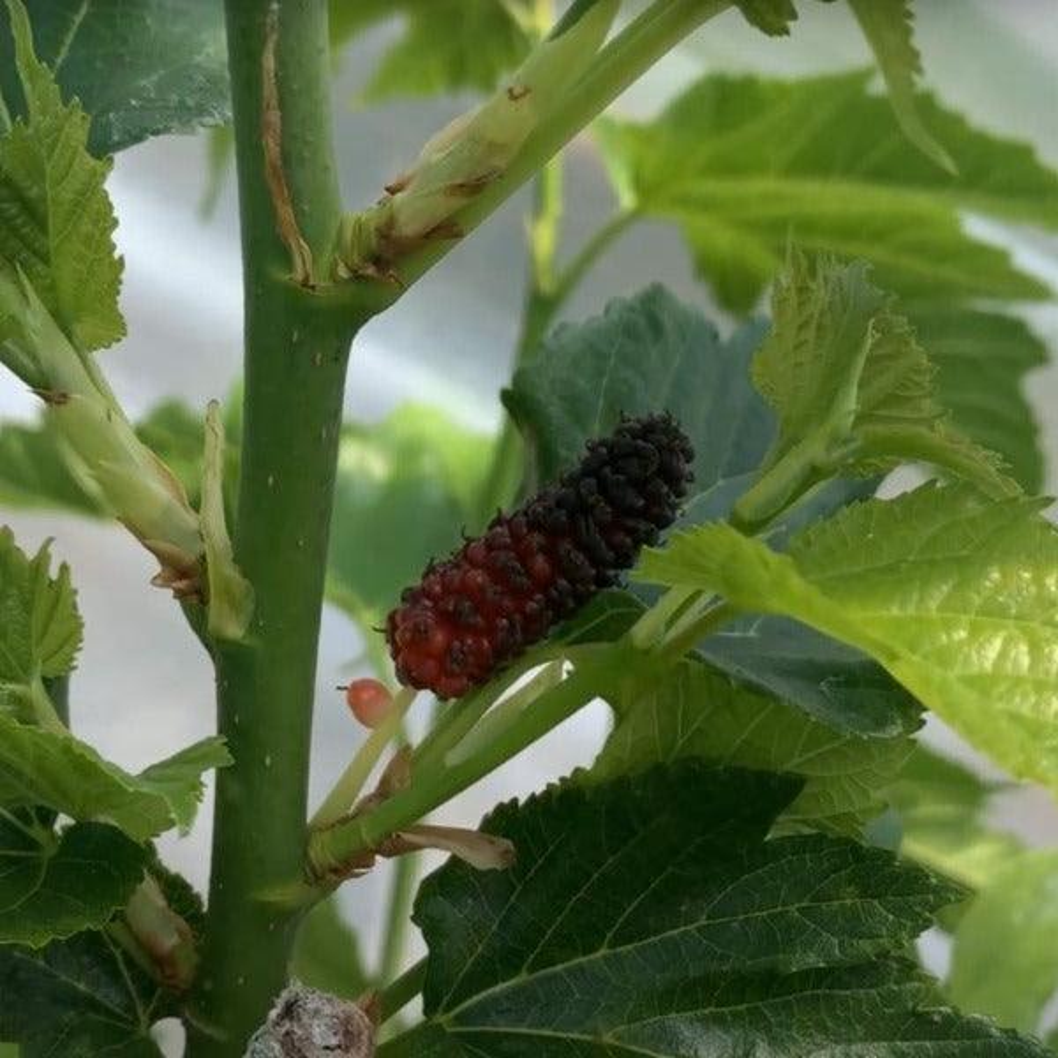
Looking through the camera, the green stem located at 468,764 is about 21 centimeters away.
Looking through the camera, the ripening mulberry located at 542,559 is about 21 centimeters away.
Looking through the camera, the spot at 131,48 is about 25 centimeters away.
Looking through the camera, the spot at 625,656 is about 21 centimeters away.
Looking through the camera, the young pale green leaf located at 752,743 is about 22 centimeters away.
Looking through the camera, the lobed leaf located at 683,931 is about 22 centimeters away.
